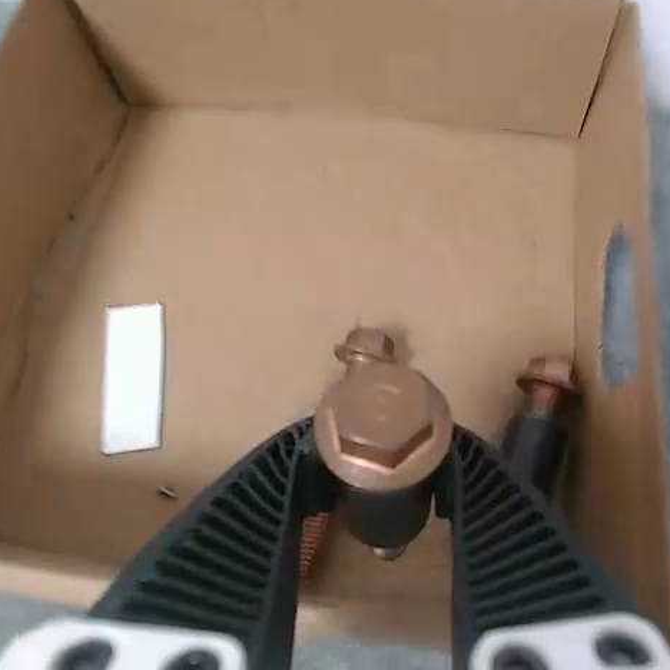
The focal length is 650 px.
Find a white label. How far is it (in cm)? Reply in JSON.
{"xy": [130, 377], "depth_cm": 22.1}
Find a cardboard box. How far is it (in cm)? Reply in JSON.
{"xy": [309, 69], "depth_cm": 25.1}
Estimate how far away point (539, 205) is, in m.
0.253
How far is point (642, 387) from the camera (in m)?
0.166
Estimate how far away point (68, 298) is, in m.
0.233
